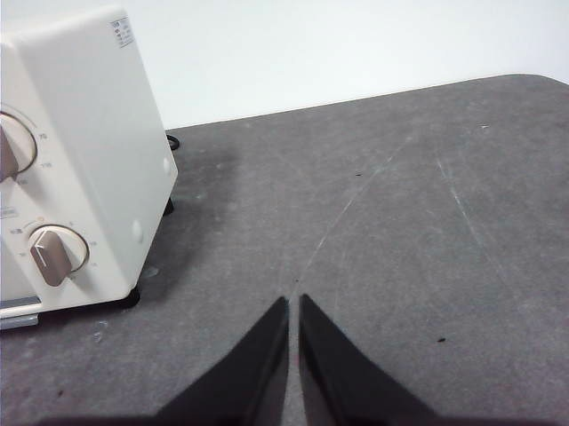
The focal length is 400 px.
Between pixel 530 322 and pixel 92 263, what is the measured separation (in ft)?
0.945

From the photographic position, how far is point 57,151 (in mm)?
227

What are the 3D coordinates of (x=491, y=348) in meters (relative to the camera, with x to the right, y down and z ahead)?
(0.121, 0.083, 0.245)

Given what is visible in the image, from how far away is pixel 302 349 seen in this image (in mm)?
102

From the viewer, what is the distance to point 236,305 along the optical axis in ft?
1.003

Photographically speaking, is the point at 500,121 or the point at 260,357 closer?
the point at 260,357

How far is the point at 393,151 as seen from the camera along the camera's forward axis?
1.653 feet

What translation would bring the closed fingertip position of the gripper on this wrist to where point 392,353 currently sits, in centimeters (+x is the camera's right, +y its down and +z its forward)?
(6.2, 5.9, 12.7)

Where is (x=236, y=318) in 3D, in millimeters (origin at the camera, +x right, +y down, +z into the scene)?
(-41, 78, 295)

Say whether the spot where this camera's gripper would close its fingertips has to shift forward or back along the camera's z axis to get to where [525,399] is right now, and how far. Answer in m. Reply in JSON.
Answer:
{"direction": "forward", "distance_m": 0.092}

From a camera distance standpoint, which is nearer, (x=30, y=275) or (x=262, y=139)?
(x=30, y=275)

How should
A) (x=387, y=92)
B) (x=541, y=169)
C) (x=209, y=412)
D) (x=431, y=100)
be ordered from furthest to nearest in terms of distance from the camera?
(x=387, y=92) → (x=431, y=100) → (x=541, y=169) → (x=209, y=412)

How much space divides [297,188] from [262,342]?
1.209 feet

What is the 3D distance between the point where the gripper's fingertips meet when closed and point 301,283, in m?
0.196

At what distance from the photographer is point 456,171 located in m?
0.437

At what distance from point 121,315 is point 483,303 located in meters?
0.267

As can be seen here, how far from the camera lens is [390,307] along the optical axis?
0.283 metres

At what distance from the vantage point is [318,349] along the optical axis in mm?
86

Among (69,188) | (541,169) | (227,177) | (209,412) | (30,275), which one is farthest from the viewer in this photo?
(227,177)

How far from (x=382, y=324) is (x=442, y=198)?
17.5cm

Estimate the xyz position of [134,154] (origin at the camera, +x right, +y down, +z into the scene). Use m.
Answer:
(-0.129, -0.047, 0.330)

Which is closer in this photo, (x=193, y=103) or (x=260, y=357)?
(x=260, y=357)

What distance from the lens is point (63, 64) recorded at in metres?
0.239

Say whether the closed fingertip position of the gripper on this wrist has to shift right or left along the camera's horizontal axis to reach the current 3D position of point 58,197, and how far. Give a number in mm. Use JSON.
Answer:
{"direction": "left", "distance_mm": 141}

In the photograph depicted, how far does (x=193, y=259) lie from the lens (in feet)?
1.191

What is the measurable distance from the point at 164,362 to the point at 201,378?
21.5 cm

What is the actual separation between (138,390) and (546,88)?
687 millimetres
